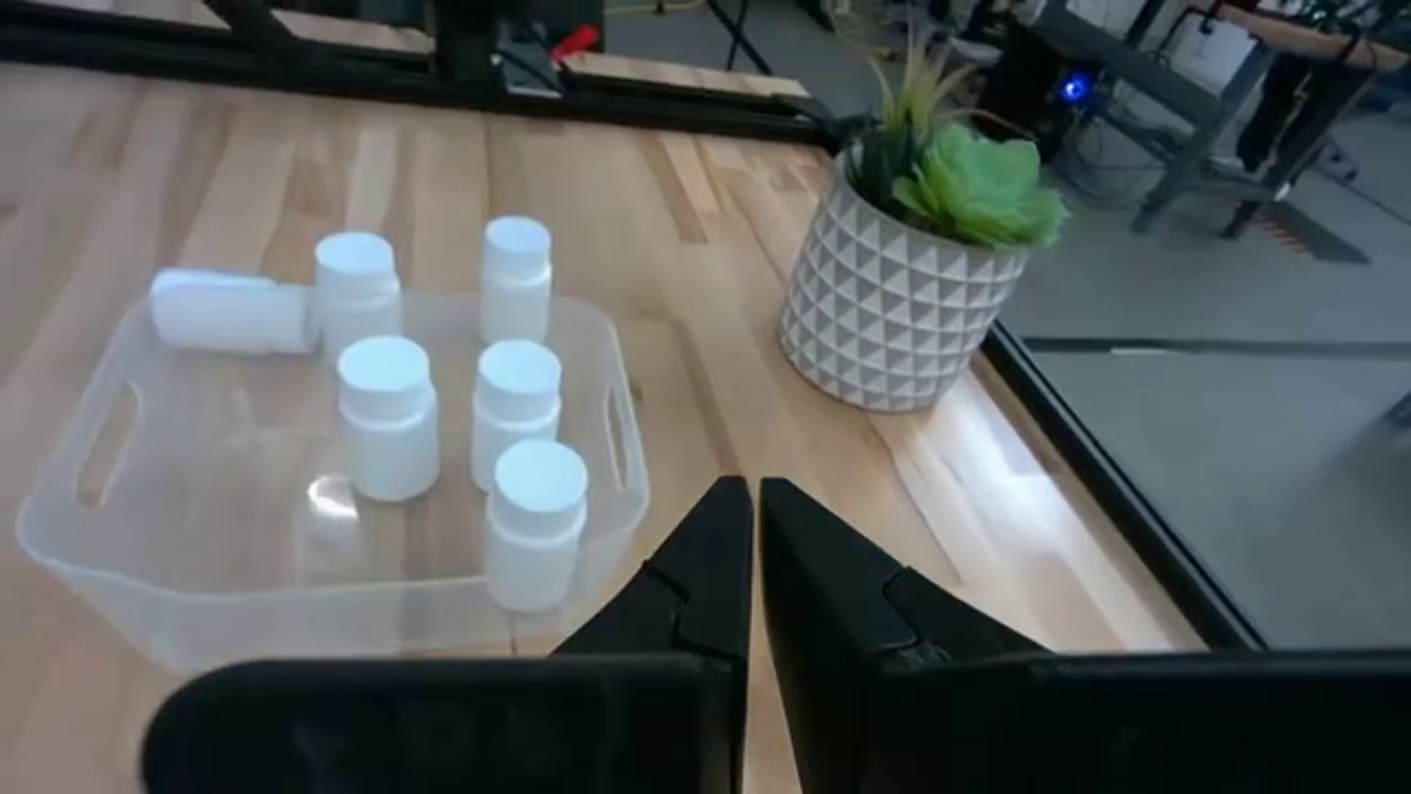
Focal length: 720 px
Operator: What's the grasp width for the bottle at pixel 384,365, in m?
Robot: 0.037 m.
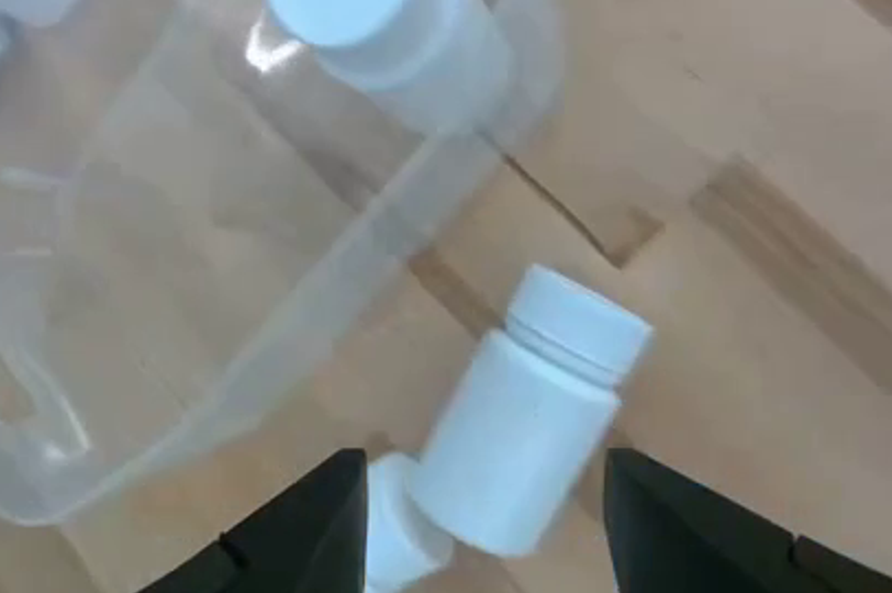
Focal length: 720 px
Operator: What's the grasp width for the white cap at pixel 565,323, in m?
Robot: 0.019 m.
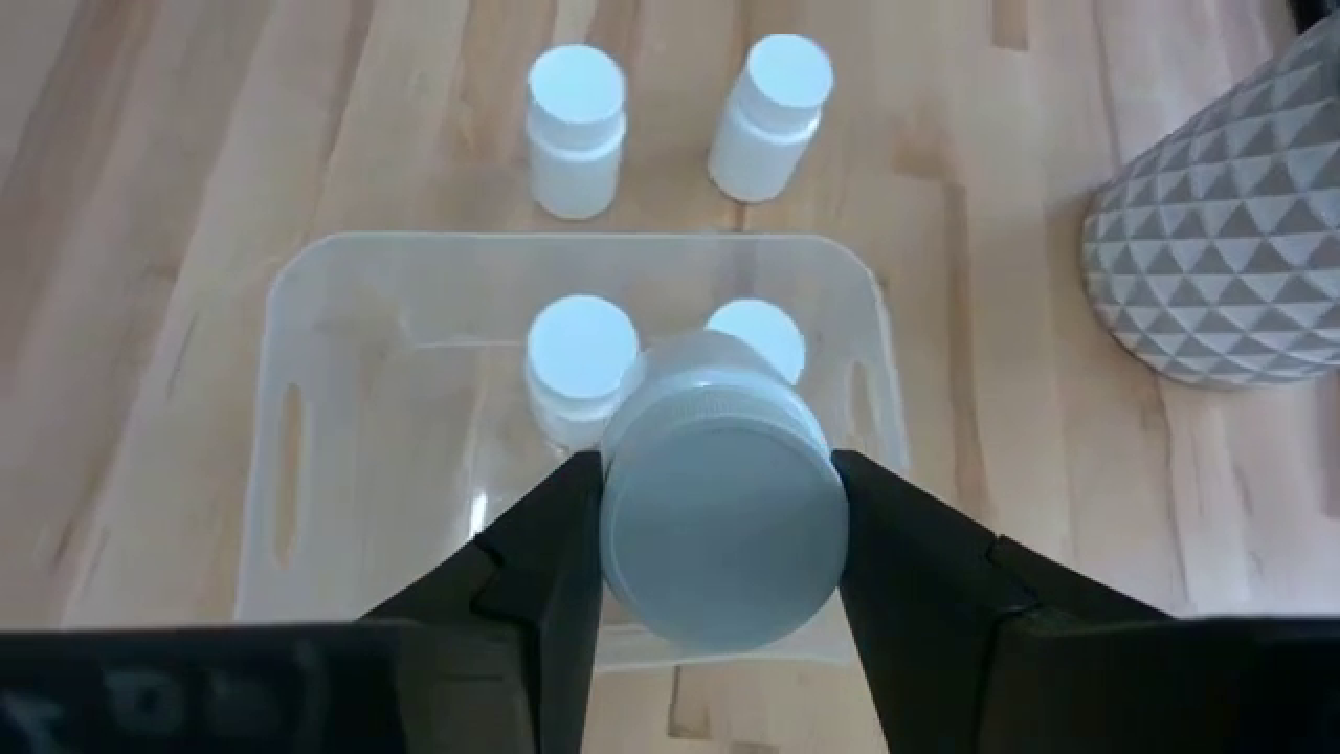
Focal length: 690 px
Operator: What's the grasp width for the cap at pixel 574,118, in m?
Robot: 0.035 m.
